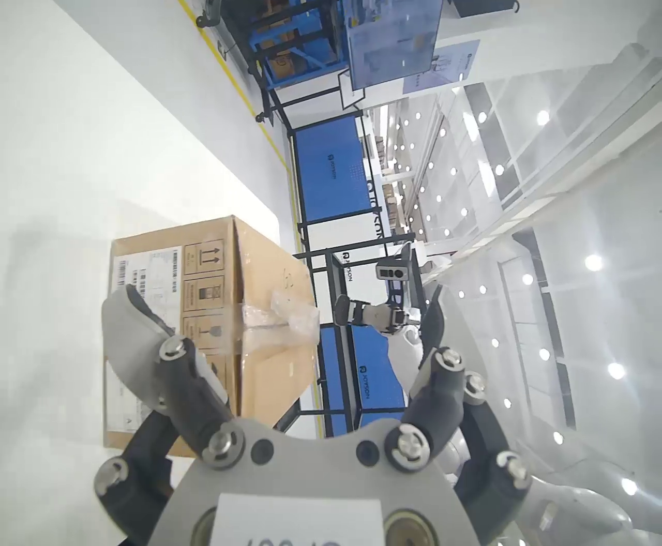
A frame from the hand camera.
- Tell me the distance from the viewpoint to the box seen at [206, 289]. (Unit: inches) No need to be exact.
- around 10 in
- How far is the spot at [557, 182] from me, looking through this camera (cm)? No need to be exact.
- around 323 cm
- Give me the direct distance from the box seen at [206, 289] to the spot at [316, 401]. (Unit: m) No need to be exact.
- around 3.32 m
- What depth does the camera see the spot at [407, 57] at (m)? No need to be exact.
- around 2.28 m
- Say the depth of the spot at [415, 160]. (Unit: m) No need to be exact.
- around 5.11 m
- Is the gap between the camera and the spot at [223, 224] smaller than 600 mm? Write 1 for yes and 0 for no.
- 1
